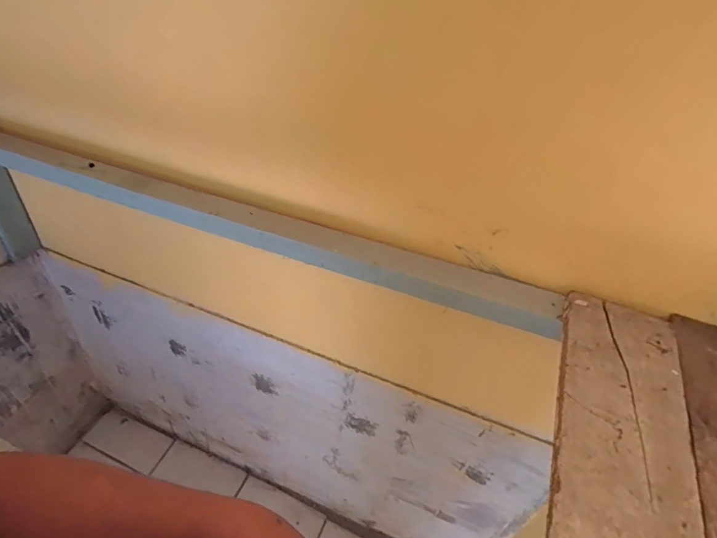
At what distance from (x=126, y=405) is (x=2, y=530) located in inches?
49.96

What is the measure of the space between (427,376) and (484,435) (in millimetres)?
166

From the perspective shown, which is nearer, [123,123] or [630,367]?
[630,367]

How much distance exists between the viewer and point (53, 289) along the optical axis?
1073 mm

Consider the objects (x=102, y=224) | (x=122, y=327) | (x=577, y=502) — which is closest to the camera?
(x=577, y=502)

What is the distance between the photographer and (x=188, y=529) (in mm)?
311

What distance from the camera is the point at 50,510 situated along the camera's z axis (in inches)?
11.62

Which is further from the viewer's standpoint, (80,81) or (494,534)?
(494,534)

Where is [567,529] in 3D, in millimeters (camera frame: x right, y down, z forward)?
(176, 221, 382)

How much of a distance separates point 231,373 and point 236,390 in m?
0.07

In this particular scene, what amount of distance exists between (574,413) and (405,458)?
0.64 m

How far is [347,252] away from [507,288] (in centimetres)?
23.3

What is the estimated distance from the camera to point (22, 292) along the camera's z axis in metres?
1.01

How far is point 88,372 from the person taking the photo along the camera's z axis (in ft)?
4.20

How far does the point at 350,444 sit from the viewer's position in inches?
42.38

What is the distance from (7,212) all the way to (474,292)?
931mm

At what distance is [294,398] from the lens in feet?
3.41

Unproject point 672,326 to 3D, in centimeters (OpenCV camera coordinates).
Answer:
(39.7, 7.3, 58.5)

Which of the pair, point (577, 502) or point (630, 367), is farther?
point (630, 367)

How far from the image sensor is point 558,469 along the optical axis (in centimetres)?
42.3

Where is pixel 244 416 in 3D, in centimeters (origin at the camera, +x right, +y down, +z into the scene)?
(-32.1, 41.3, 119.1)

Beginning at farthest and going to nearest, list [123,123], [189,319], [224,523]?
1. [189,319]
2. [123,123]
3. [224,523]

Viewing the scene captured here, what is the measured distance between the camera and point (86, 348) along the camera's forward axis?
122.2 centimetres
